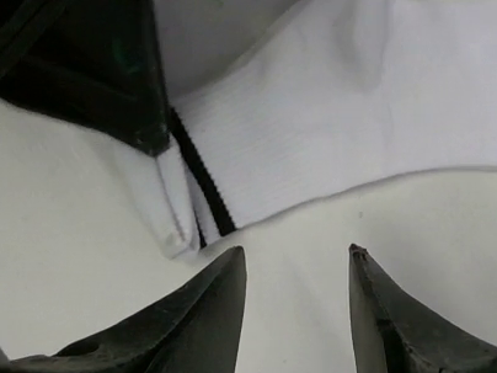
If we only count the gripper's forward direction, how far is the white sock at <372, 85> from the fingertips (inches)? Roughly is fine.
Approximately 4 in.
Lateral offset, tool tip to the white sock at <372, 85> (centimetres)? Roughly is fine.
3 cm to the right, more or less.
